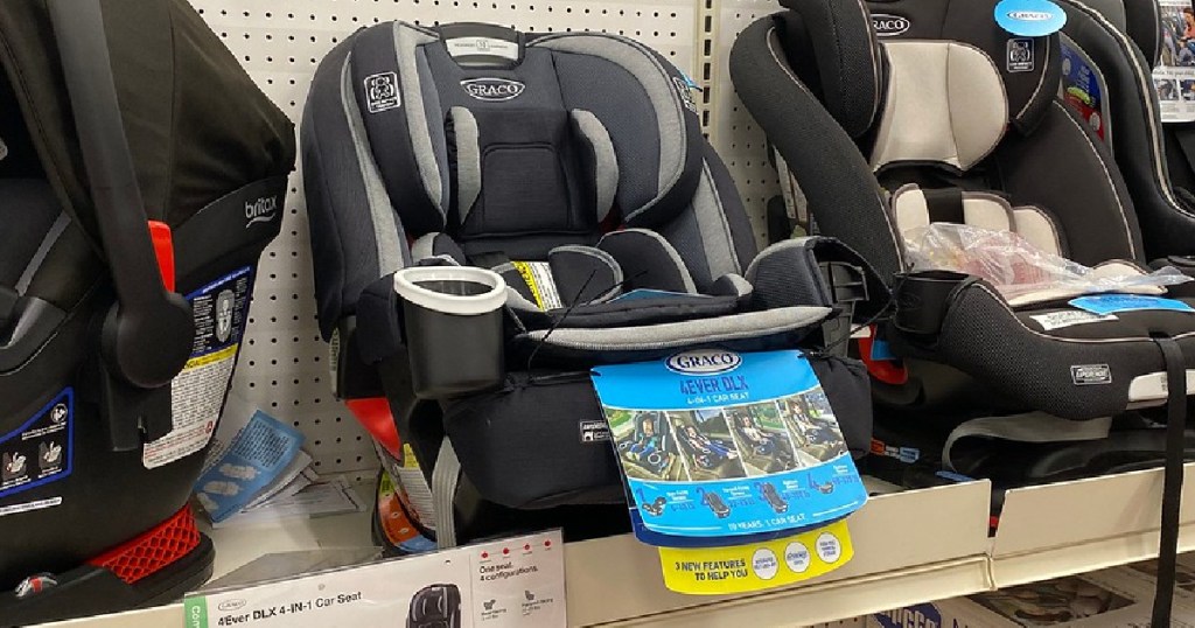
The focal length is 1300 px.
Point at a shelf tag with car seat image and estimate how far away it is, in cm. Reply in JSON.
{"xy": [405, 591], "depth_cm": 99.3}
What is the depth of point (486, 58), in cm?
144.5
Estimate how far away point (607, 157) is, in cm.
140.2
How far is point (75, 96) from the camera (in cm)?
91.2
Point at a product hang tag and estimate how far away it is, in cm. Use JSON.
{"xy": [755, 563], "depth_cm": 101.7}
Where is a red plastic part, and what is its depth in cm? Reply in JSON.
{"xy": [152, 548], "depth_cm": 109.1}
